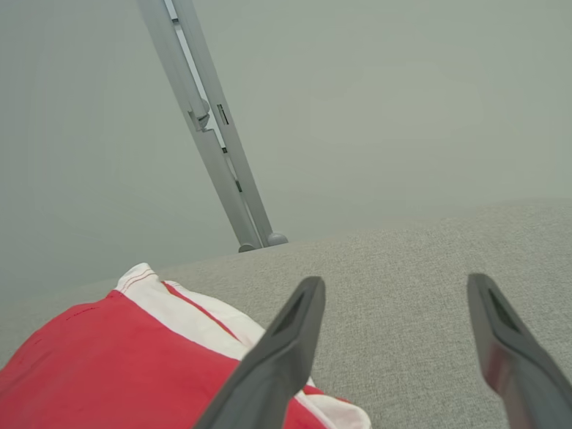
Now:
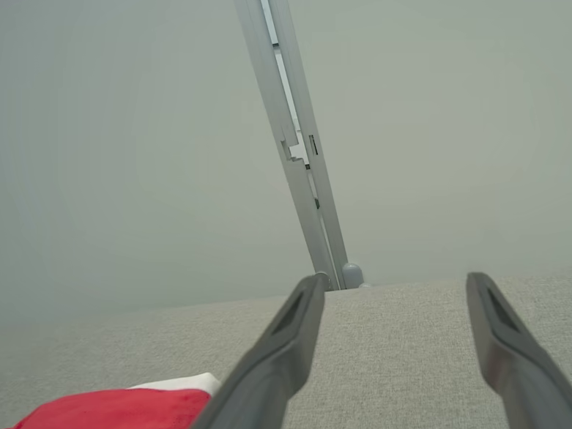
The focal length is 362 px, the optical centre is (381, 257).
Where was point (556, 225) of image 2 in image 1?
[462, 181]
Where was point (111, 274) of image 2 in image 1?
[21, 271]
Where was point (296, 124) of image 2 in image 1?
[203, 94]
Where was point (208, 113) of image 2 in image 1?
[108, 89]
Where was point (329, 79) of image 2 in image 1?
[233, 50]
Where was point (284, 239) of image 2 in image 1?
[206, 216]
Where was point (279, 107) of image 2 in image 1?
[184, 80]
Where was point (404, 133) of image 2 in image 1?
[314, 102]
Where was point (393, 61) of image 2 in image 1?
[295, 31]
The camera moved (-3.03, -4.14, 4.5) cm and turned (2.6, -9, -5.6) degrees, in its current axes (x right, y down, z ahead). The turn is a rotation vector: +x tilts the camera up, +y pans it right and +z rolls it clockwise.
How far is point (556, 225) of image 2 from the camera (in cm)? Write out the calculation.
Same point in image 1: (462, 181)
Lens distortion: small
Corrected for the turn = (462, 181) rotated by (-2.6, 9, 5.6) degrees = (530, 206)
Shift in x = 530 - 556 = -26 px
Pixels from centre = 530 - 381 = 149 px
Depth = (focal length · move right - pixels from centre · move ahead) / shift = (362 · (-3.03) - 149 · 4.5) / (-26) = (-1096.86 - 670.5) / (-26) = -1767.36 / (-26) = 68.0 cm
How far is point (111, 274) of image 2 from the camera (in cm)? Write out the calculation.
Same point in image 1: (21, 271)
Lens distortion: too large to triangulate
Depth ≈ 77.5 cm
